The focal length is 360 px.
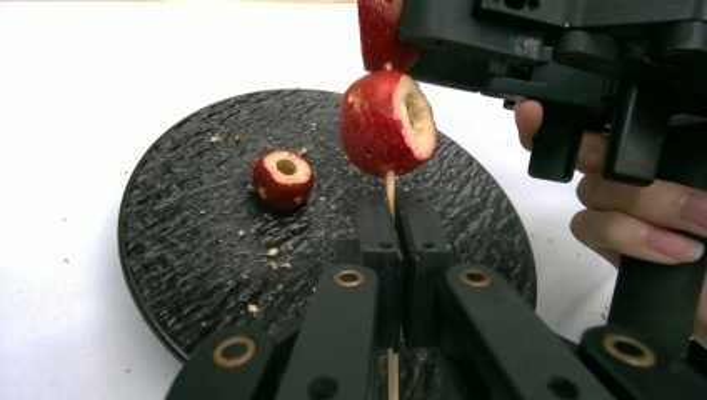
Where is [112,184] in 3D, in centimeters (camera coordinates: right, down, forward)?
(-12.7, -0.9, 18.9)

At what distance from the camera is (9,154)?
18.6cm

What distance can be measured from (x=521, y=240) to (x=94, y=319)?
208 millimetres

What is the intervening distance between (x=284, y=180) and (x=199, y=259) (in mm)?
54

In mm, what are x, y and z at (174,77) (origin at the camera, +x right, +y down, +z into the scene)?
(-132, -91, 265)

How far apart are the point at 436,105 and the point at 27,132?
0.295m

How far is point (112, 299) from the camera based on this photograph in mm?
150

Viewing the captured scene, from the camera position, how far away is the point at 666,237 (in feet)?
0.384

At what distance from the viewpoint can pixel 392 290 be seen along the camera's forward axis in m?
0.078

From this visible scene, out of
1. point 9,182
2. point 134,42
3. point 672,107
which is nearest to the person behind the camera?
point 672,107

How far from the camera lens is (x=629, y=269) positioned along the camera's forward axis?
0.130 metres

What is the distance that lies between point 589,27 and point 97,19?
1.163 ft

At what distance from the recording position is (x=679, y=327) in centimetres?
12.2

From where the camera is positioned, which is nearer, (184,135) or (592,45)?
(592,45)

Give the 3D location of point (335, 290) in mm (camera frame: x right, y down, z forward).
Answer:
(-3, 17, 67)

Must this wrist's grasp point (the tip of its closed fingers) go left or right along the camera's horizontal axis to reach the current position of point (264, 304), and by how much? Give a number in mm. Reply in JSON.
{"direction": "left", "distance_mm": 47}

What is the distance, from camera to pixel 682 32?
8.3 centimetres

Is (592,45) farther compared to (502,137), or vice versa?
(502,137)

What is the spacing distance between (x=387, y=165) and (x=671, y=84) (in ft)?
0.283

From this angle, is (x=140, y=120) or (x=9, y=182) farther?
(x=140, y=120)

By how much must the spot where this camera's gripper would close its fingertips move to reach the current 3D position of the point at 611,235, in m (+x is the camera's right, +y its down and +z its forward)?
(0.081, 0.005, 0.013)

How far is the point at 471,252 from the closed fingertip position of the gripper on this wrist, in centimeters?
10.4

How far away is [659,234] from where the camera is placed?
118 mm

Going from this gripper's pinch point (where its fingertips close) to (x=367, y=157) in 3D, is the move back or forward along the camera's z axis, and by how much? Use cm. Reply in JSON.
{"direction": "back", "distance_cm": 2.4}

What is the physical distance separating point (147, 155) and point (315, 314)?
0.156 metres

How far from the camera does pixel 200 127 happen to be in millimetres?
204

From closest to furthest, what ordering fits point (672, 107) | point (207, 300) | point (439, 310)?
point (439, 310) < point (672, 107) < point (207, 300)
